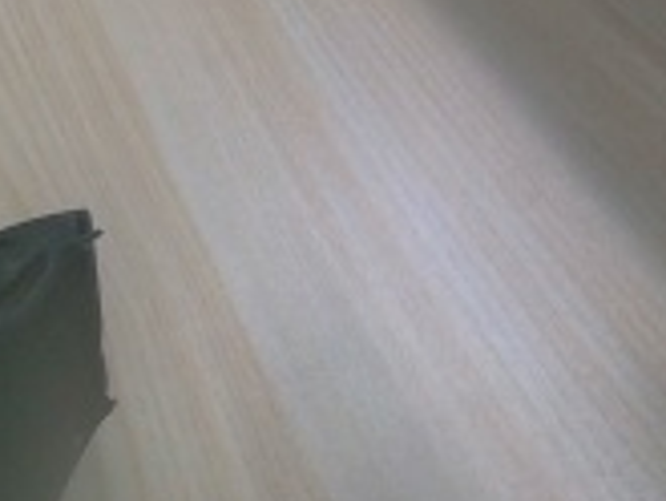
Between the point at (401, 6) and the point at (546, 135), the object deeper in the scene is the point at (401, 6).
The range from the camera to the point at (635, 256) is 139 mm.
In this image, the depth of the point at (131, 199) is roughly 160 mm.
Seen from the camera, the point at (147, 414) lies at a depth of 136 mm.
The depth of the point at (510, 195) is 148 mm.
